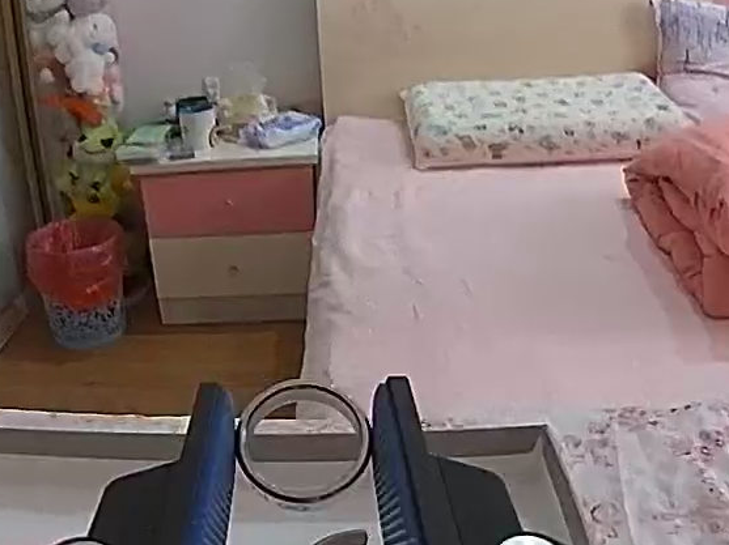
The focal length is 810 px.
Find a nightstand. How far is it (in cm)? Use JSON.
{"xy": [229, 218], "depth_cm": 200.5}
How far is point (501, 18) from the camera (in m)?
2.084
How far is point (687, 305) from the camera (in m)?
1.120
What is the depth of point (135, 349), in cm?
201.6
